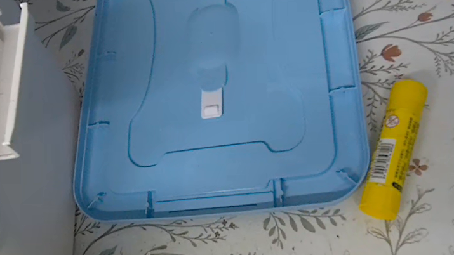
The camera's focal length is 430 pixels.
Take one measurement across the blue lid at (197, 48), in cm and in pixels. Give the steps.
Actual size ≈ 25.0 cm
Opposite edges: (89, 58), (353, 36)
Size in pixels = √((353 − 89)² + (58 − 36)²) = 265 px
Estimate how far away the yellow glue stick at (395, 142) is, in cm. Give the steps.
Actual size ≈ 10.0 cm
Opposite edges: (376, 217), (411, 80)
Size in pixels = √((411 − 376)² + (217 − 80)²) = 141 px
Depth = focal length × actual size / size in pixels = 430 × 10.0 / 141 = 30.5 cm
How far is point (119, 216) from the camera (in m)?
0.360
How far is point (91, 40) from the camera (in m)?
0.432
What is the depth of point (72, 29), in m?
0.471
